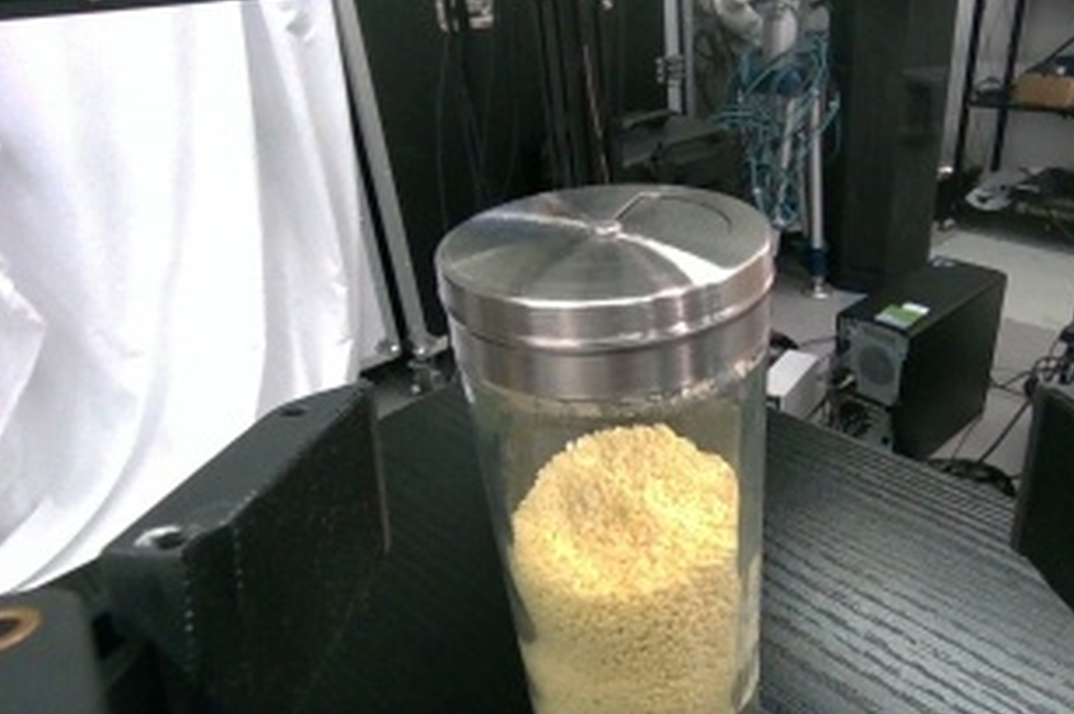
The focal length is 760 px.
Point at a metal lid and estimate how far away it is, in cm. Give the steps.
Position in the image: (596, 267)
Edge pixels: (439, 278), (770, 256)
Apparent size = √((770 − 439)² + (278 − 256)²) = 332 px
Real size ≈ 4.6 cm
Distance = focal length × real size ÷ apparent size = 760 × 4.6 ÷ 332 = 10.5 cm
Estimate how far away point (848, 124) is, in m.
2.21
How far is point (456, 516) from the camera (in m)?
0.22
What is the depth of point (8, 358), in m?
1.31
